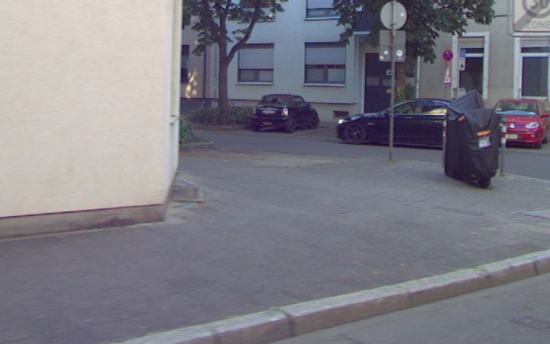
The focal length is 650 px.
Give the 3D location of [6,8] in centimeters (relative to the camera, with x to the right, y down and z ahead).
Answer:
(-240, -139, 548)

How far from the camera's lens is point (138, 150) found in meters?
6.52

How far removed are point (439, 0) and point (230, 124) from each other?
8.92 metres

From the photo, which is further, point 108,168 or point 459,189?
point 459,189

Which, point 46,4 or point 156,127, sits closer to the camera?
point 46,4

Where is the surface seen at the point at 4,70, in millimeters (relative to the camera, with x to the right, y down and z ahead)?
(-2418, -857, 5534)

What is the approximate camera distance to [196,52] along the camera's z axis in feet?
109

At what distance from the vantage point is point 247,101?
28581 mm

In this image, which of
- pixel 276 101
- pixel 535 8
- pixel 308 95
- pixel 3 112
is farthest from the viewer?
pixel 308 95

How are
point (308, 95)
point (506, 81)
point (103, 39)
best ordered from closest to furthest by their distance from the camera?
point (103, 39)
point (506, 81)
point (308, 95)

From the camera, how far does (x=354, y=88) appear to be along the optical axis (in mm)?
29727

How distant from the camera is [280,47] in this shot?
102ft

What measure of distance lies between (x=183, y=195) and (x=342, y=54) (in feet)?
74.1

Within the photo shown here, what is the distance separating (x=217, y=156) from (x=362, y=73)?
17.7m

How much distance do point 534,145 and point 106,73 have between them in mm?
17131

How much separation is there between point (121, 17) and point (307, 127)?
62.5 ft

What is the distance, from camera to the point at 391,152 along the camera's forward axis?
1650 cm

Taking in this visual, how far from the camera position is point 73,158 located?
19.9 ft

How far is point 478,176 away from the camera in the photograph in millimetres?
10750

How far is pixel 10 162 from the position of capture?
568cm

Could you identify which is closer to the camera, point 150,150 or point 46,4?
point 46,4

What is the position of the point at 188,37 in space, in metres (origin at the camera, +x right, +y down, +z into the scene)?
(-4.57, -6.77, 33.38)

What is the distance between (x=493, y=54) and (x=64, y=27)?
932 inches
